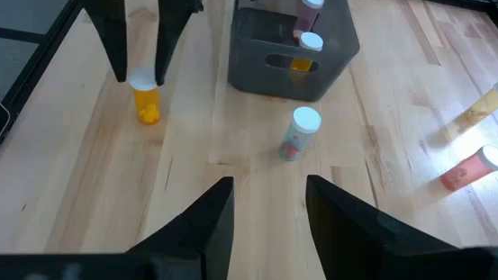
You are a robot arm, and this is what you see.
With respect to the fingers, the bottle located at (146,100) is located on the left.
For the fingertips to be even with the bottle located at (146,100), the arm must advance 17.2 centimetres.
